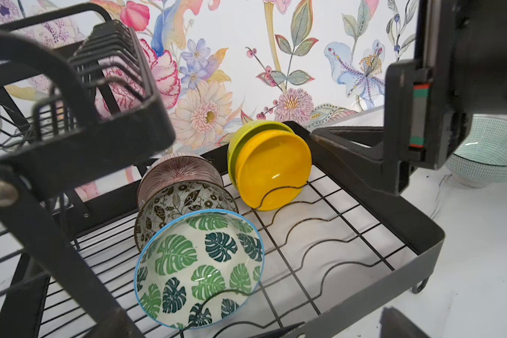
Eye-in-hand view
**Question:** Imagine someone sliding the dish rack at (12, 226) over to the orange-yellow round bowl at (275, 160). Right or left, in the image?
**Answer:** right

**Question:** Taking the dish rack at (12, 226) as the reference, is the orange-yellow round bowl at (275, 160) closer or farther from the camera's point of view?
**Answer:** farther

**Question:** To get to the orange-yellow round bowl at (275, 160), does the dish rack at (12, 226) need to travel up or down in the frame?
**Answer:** up

